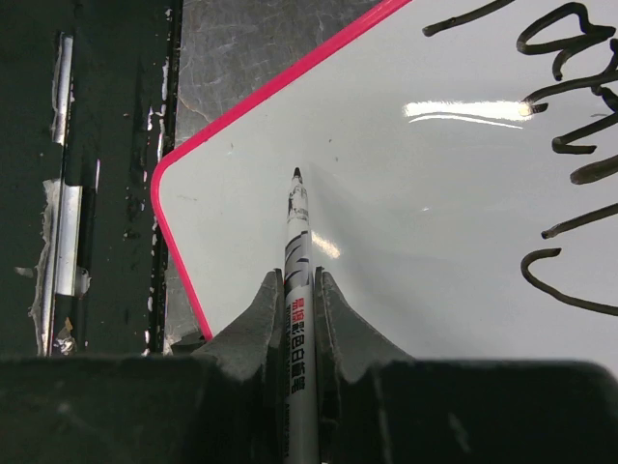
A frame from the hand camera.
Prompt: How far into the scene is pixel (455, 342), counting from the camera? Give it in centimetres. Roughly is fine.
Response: About 17 cm

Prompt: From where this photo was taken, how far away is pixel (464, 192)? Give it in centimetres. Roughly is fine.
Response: About 16 cm

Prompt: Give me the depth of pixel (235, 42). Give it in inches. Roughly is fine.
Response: About 11 in

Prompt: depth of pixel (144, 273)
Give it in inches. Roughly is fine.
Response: About 11 in

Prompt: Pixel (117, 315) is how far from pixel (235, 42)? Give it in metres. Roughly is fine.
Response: About 0.20 m

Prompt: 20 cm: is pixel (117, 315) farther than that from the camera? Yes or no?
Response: Yes

